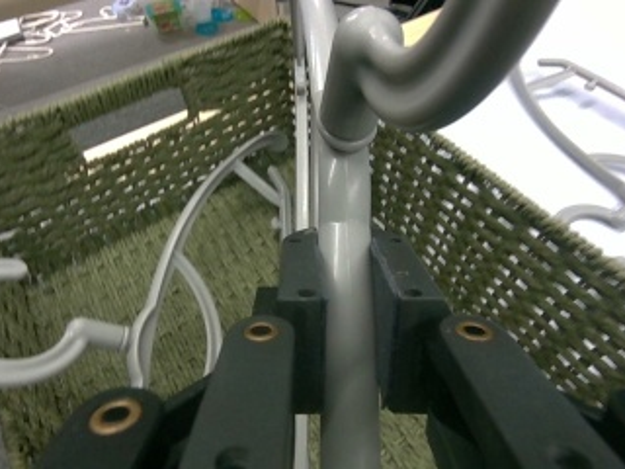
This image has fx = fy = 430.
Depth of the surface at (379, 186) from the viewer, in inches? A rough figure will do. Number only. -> 12
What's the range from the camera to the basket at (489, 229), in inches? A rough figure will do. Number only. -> 9
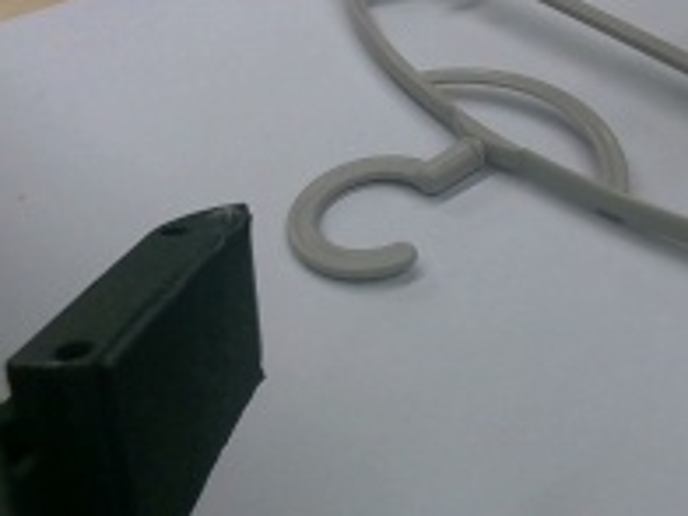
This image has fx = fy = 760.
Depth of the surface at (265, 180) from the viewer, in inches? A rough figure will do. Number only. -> 12
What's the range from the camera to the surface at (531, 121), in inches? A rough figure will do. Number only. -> 13
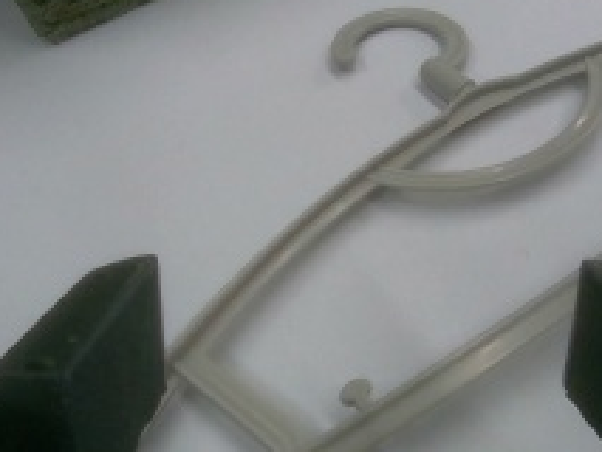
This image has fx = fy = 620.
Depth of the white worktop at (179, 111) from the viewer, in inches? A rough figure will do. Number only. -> 12
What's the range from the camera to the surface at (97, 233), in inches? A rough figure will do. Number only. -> 10
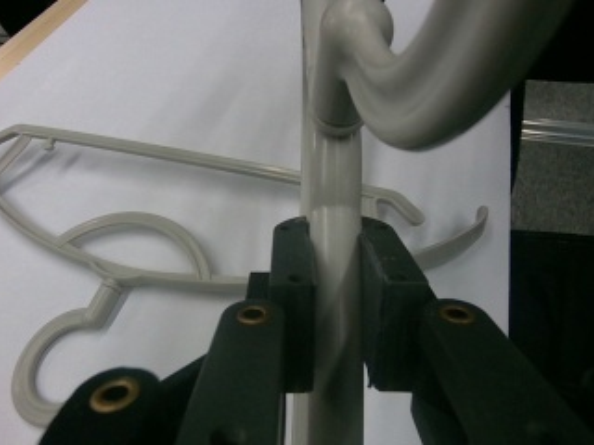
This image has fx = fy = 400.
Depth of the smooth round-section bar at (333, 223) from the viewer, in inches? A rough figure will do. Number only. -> 4
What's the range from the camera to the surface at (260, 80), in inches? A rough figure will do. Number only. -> 15
